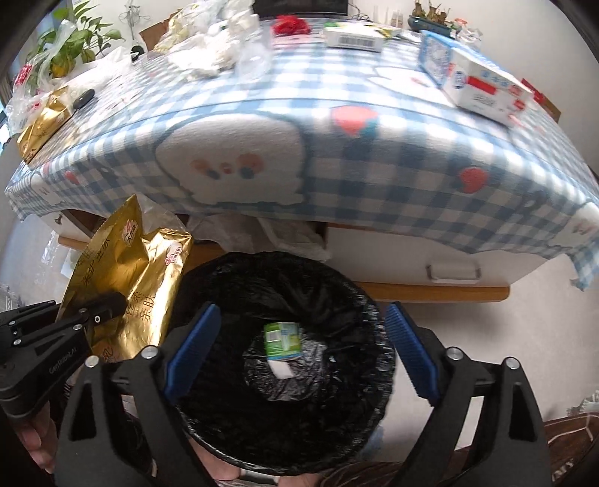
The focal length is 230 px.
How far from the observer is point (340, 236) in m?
0.252

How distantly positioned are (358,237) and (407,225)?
9.7cm

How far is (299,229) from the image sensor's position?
29.7 centimetres

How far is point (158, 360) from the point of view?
2.43 inches

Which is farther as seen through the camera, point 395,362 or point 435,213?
point 395,362

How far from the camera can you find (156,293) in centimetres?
15.5

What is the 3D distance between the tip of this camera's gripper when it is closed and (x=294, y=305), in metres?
0.251

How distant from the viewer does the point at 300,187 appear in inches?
5.47

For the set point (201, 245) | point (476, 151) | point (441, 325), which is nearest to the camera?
point (476, 151)

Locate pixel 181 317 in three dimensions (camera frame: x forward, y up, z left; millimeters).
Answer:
(247, -91, 154)

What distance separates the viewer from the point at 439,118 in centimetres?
10.6

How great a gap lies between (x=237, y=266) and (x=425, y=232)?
21.8 centimetres

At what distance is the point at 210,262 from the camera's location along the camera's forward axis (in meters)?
0.274

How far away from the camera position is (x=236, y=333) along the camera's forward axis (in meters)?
0.395

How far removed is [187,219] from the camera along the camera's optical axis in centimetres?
36.2

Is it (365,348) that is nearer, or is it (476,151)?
(476,151)

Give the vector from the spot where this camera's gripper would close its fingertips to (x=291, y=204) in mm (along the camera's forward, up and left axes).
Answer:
(26, 63, 11)

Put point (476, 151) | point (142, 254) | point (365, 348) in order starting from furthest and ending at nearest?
point (365, 348)
point (142, 254)
point (476, 151)

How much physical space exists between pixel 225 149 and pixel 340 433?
292 millimetres

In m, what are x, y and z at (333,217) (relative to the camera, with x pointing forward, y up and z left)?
(0.162, 0.019, -0.020)

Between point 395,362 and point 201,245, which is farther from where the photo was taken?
point 201,245

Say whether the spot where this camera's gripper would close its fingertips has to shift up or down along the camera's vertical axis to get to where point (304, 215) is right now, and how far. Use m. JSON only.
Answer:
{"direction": "up", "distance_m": 0.057}

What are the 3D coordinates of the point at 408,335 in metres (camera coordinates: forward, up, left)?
(0.085, -0.039, -0.043)

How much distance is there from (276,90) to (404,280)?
1.050ft

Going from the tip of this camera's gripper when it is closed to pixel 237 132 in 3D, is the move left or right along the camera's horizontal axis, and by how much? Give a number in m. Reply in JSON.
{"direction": "left", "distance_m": 0.037}

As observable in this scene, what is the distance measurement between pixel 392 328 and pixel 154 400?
105mm

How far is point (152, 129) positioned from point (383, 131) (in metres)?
0.137
